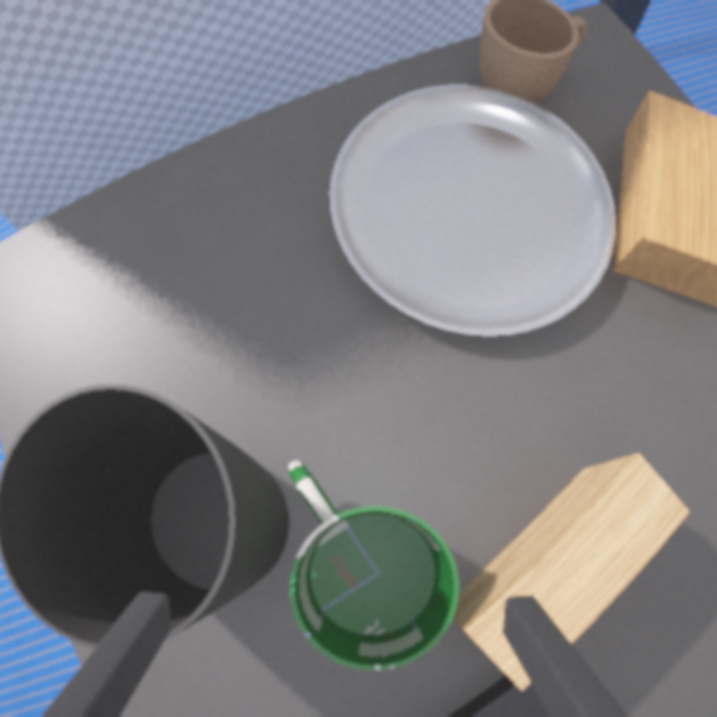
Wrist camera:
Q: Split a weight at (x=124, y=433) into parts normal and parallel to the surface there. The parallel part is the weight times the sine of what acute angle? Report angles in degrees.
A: 89
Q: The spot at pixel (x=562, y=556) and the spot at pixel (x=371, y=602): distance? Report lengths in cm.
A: 13.9
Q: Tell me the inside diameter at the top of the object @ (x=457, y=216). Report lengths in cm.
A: 21.5
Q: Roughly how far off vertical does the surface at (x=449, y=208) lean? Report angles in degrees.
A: 90
